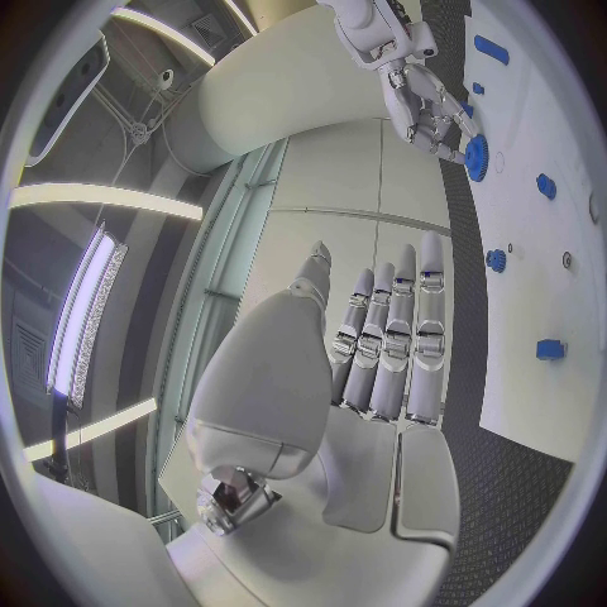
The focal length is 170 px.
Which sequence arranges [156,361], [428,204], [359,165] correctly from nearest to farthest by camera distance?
[428,204], [359,165], [156,361]

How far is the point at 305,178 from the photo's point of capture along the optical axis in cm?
106.3

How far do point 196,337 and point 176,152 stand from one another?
4.753ft

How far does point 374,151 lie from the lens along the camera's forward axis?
2.927 ft

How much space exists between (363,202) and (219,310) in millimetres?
1537

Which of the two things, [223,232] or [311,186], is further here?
[223,232]

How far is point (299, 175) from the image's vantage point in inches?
42.94

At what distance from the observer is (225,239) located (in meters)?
1.827

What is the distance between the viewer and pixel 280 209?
1.103 metres

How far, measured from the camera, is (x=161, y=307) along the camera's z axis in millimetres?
1225

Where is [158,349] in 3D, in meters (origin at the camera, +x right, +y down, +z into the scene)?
(-1.271, 0.314, 1.145)

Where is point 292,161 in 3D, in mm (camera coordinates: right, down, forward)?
(-99, -872, 1137)

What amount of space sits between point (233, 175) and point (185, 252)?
2.849 feet

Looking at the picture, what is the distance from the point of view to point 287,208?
3.541 feet

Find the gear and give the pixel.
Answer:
(476, 157)

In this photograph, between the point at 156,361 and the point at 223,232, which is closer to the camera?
the point at 156,361

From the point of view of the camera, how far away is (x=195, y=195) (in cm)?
139.3

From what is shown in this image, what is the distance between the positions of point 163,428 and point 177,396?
0.325 metres
